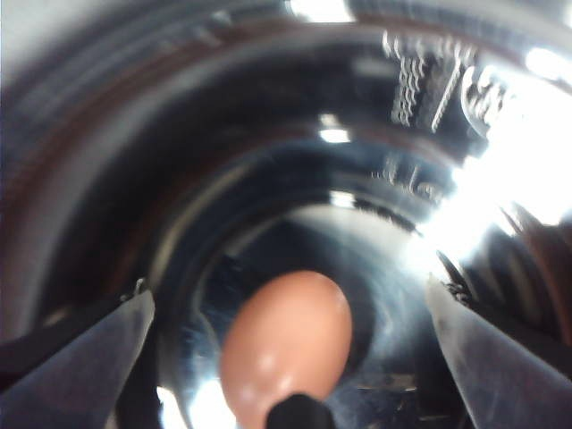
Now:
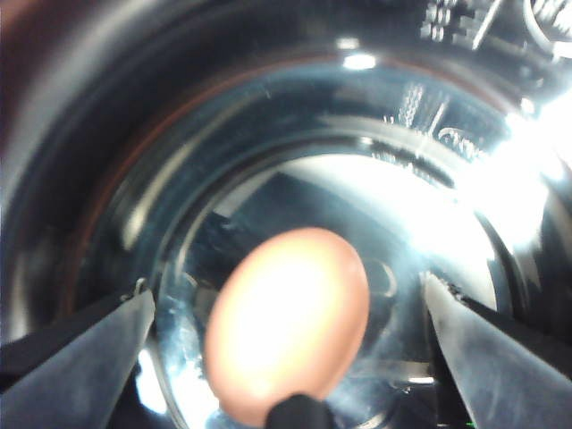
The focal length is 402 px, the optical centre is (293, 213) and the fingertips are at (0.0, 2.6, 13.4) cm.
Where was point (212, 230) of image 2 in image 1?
[223, 270]
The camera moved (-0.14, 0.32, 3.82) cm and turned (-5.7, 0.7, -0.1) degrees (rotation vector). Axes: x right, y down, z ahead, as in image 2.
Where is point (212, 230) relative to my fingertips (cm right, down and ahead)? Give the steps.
Same point in image 1: (223, 270)
Lens distortion: small
Corrected for the turn = (223, 270) rotated by (5.7, -0.7, 0.1) degrees = (219, 230)
Parallax in x = 219 - 212 = 7 px, too small to triangulate
Depth ~ 16.0 cm
Right of the camera = (x - centre x) * depth / focal length = (212 - 293) * 16.0 / 402 = -3.2 cm
Down from the camera = (y - centre y) * depth / focal length = (230 - 213) * 16.0 / 402 = 0.7 cm
From the fingertips = (right, down, depth) - fingertips = (-3.2, 0.7, 16.0) - (0.0, 2.6, 13.4) = (-3.2, -1.9, 2.6) cm
Between the fingers? no
